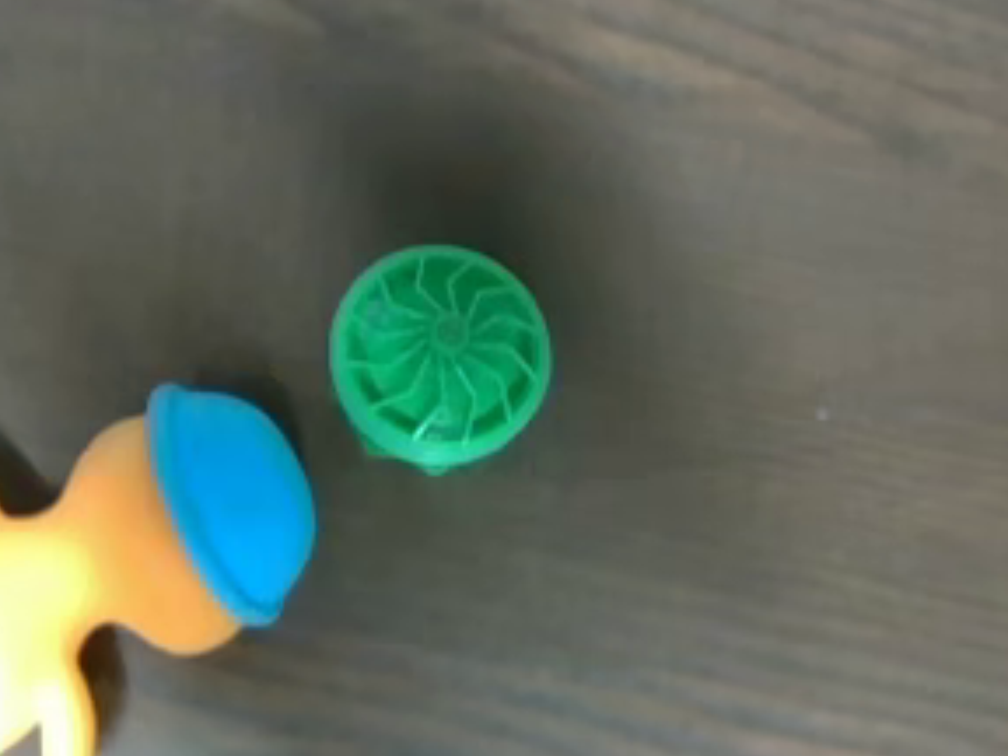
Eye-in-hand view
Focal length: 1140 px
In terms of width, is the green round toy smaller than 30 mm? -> nope
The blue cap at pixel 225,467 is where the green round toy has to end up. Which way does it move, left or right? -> left
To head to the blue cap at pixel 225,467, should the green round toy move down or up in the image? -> down
